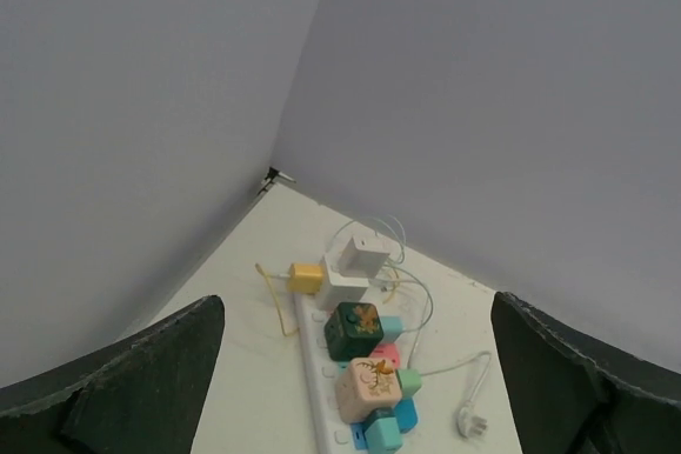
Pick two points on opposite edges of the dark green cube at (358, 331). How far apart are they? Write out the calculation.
Actual size ≈ 7.8 cm
Edge pixels: (325, 331), (382, 331)
Size in pixels = 382 - 325 = 57 px
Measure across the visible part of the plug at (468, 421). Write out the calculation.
Actual size ≈ 4.3 cm
Edge pixels: (459, 411), (480, 436)
Size in pixels = sqrt((480 - 459)^2 + (436 - 411)^2) = 33 px
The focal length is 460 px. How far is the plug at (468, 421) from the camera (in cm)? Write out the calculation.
Distance = focal length * actual size / size in pixels = 460 * 4.3 / 33 = 59.9 cm
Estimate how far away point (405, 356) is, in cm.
68.5
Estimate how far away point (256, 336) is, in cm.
61.6
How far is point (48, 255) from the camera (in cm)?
38.8
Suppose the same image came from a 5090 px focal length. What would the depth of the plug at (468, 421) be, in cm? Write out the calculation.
Distance = focal length * actual size / size in pixels = 5090 * 4.3 / 33 = 663.2 cm
